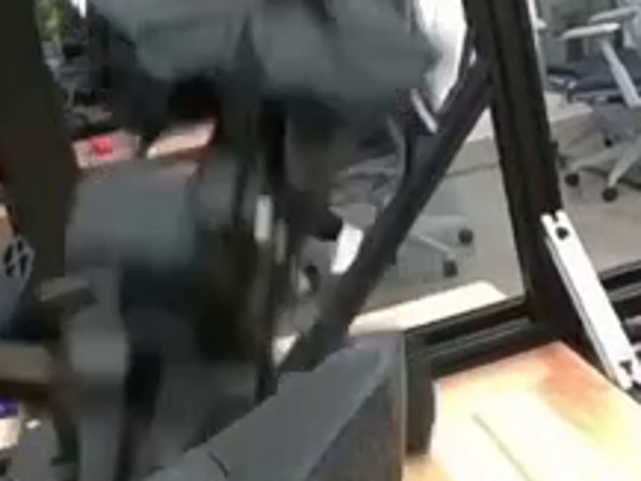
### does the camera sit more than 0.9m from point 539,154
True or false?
False

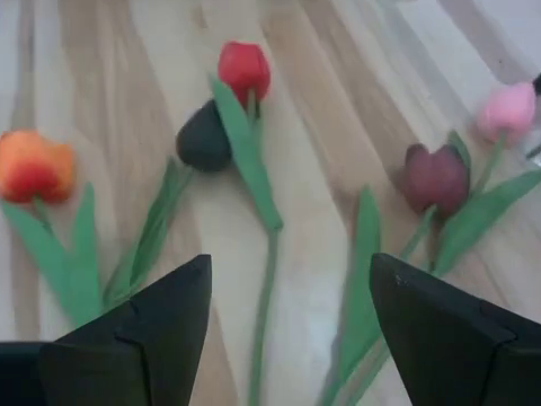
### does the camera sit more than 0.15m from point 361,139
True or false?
True

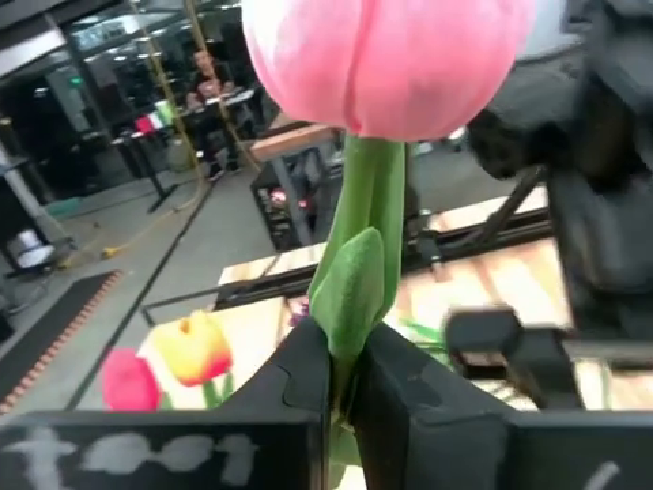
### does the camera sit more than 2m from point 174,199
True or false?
True

